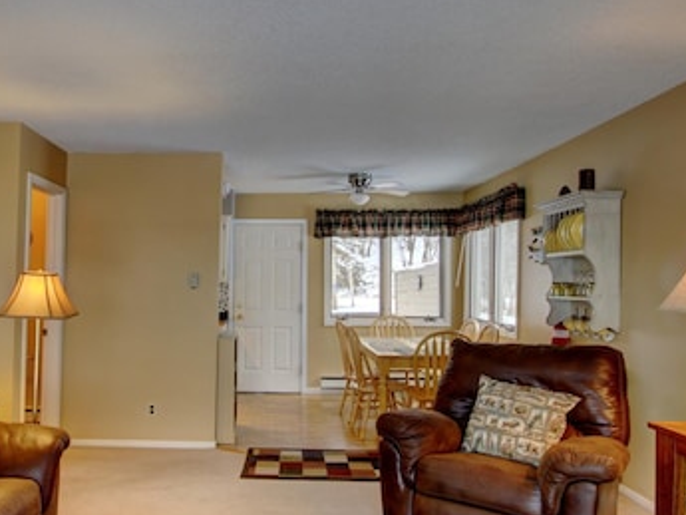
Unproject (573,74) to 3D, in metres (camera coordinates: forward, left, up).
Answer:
(3.15, -1.09, 0.88)

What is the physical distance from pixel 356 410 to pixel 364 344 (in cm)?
58

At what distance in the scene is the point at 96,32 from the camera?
242cm

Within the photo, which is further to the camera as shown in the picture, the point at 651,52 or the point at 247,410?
the point at 247,410

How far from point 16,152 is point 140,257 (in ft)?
3.93

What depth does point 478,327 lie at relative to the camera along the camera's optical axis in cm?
564

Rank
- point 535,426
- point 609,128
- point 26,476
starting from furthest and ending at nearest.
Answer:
point 609,128 → point 535,426 → point 26,476

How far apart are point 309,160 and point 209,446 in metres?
2.40

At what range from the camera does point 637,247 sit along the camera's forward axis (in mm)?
3776

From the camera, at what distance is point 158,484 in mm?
3589

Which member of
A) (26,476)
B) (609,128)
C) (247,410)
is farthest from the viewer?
(247,410)

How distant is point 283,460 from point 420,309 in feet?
10.6

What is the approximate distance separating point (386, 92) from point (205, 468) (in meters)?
2.64

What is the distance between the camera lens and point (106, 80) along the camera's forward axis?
2972 millimetres

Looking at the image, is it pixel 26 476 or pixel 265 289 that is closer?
pixel 26 476

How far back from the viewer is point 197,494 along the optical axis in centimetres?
346

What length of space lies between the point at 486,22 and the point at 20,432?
2572mm

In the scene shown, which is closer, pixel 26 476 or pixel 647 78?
pixel 26 476

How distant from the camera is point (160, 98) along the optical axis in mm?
3274

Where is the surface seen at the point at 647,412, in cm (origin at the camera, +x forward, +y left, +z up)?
(362, -166, -87)

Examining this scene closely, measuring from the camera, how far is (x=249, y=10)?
7.55 feet

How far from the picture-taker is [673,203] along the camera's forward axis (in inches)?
137

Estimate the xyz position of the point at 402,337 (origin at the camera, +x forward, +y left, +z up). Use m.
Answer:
(6.69, -0.61, -0.86)
